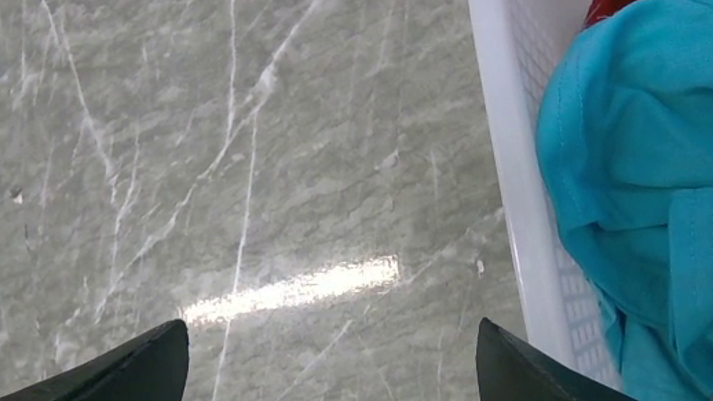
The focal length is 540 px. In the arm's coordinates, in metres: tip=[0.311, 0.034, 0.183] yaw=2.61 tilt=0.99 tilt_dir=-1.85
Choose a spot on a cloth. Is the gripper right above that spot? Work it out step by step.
Cloth: at (657, 132)
Spot straight below the gripper: (449, 320)
Error right in the image ≈ 0.097 m
Error up in the image ≈ 0.076 m
Image right, in the arm's axes = (cos(yaw), sin(yaw)) = (cos(2.61), sin(2.61)) = (-0.862, 0.507)
Image up, in the arm's axes = (-sin(yaw), cos(yaw)) = (-0.507, -0.862)
Move = error right × image right + error up × image up = 0.097 × (-0.862, 0.507) + 0.076 × (-0.507, -0.862) = (-0.122, -0.016) m
New position = tip + move = (0.311, 0.034) + (-0.122, -0.016) = (0.189, 0.018) m
Distance to move = √((-0.122)² + (-0.016)²) = 0.123 m
Lined up (within 0.02 m)? 0.123 ≥ 0.02, so no
